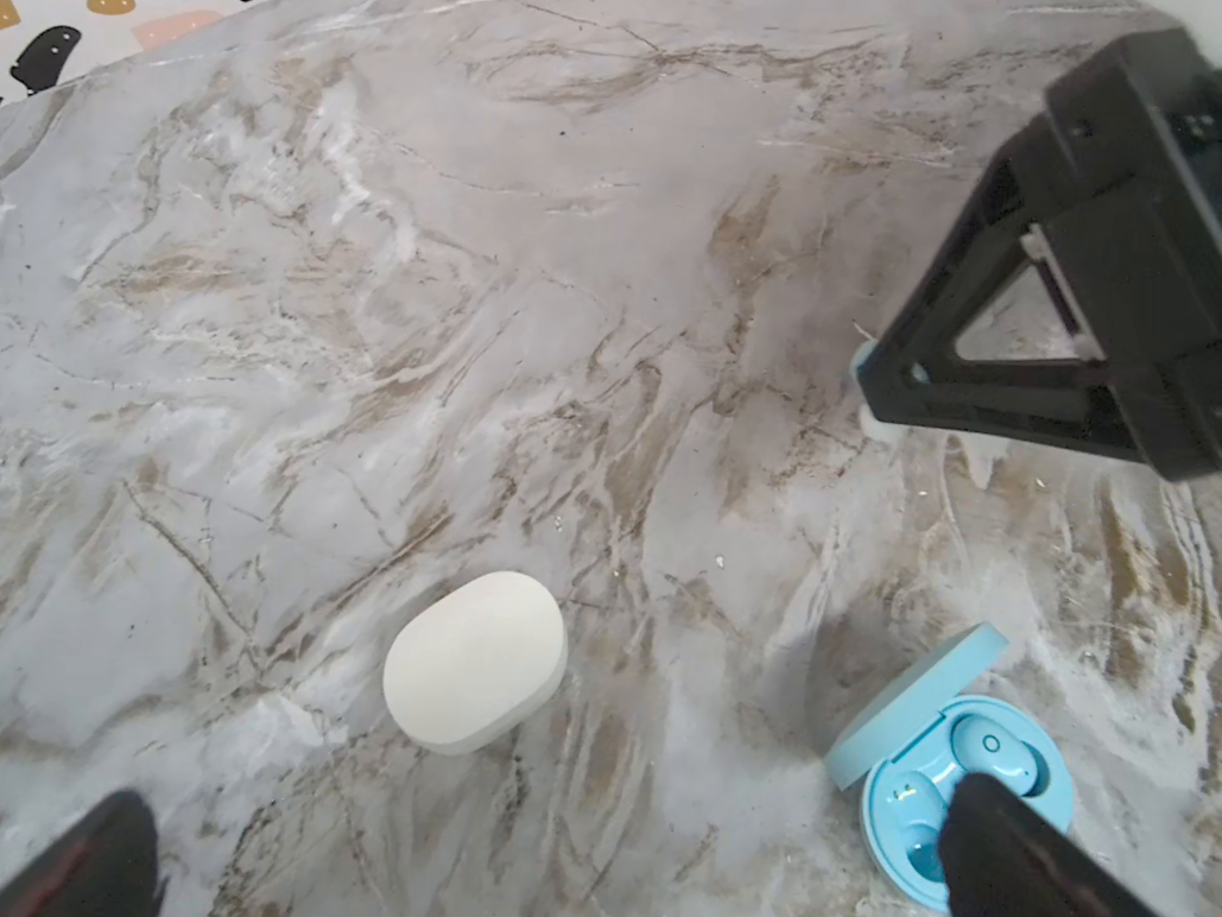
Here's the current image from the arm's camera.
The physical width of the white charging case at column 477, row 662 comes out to 5.8cm.
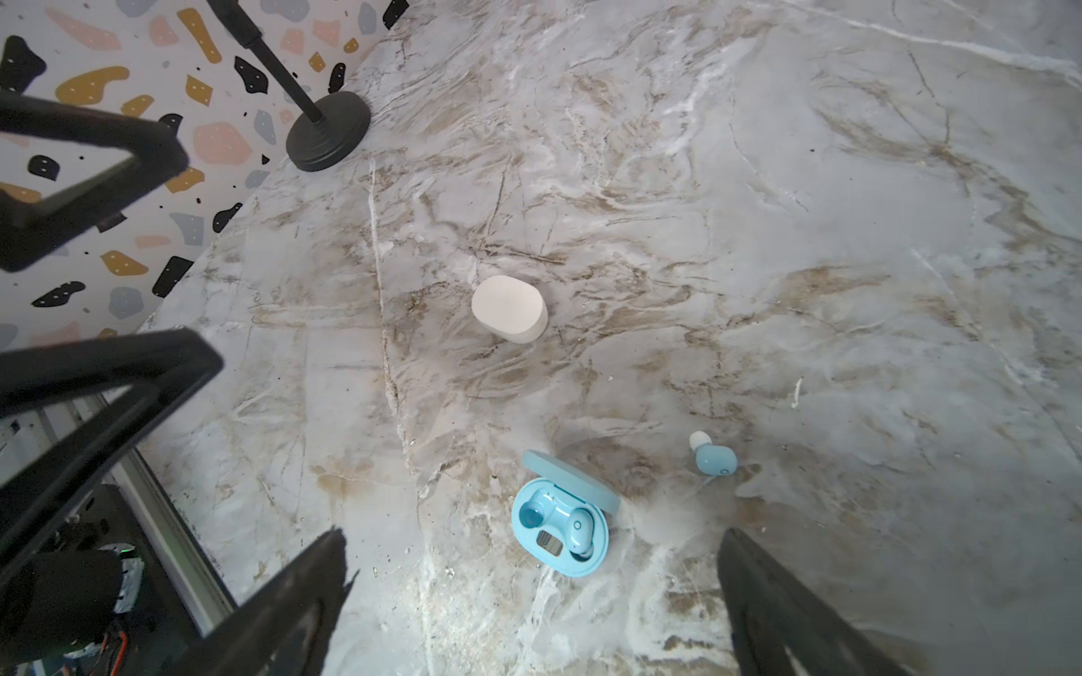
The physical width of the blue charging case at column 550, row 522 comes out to 5.6cm.
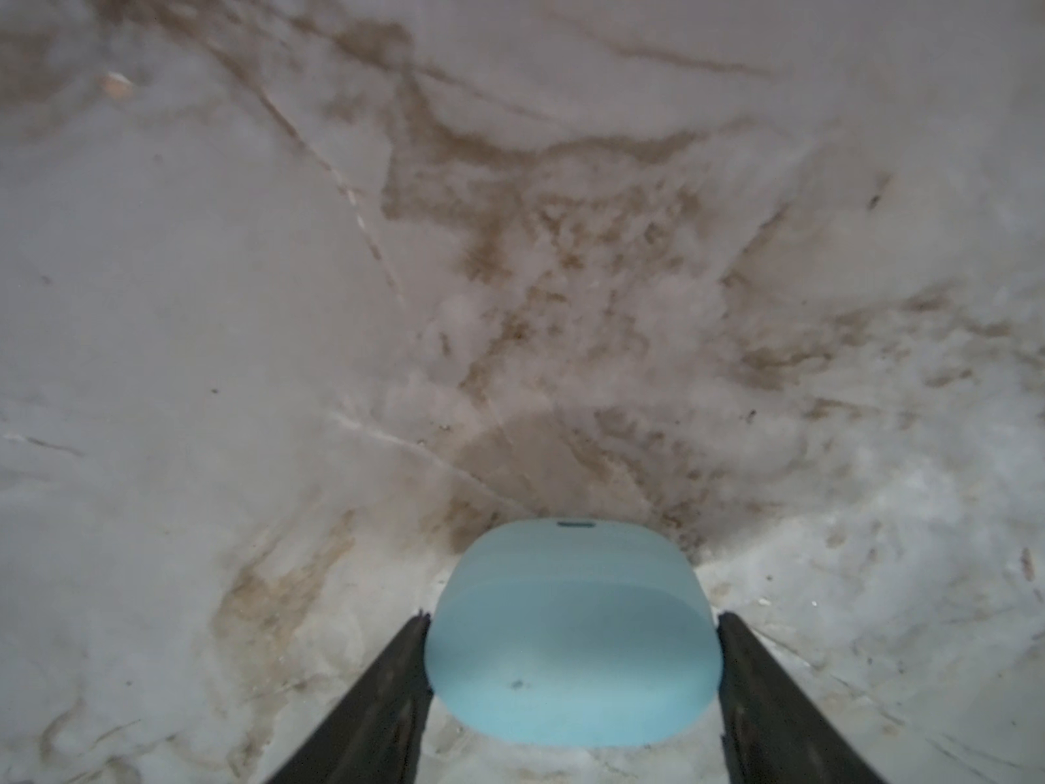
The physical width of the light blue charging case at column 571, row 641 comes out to 5.5cm.
